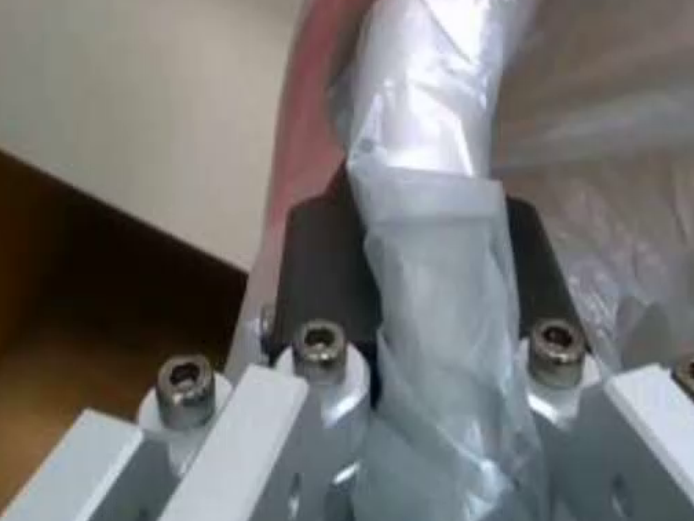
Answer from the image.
Estimate the distance that separates the spot at [358, 394] and the spot at [251, 26]. (Unit: inches) A rough figure will do. Reply in plain English.
Answer: The real-world distance between the spot at [358, 394] and the spot at [251, 26] is approximately 8 inches.
Work out how far the spot at [98, 360] is from the camera's viewpoint. (Unit: inches) A rough figure will do. Reply in plain English.
Answer: In camera coordinates, the spot at [98, 360] has a depth of 22 inches.
how far between the spot at [175, 314] and the spot at [547, 325]
(Unit: inches) A rough figure will do. Reply in plain English.
Answer: A straight line from the spot at [175, 314] to the spot at [547, 325] would be 22 inches long.
what's the real distance the spot at [98, 360] to the spot at [37, 145]
(Unit: inches) A rough figure will do. Reply in plain English.
Answer: The 3D distance between the spot at [98, 360] and the spot at [37, 145] comes to 11 inches.
How far does the spot at [372, 476] lie from the point of view of this shot? (Unit: inches) A rough figure will do. Reply in plain English.
Answer: The camera sees the spot at [372, 476] at a depth of 4 inches.
How far off is the spot at [175, 314] from whoever took this picture? (Unit: inches) A rough figure will do. Reply in plain English.
Answer: Relative to the camera, the spot at [175, 314] sits at a depth of 25 inches.
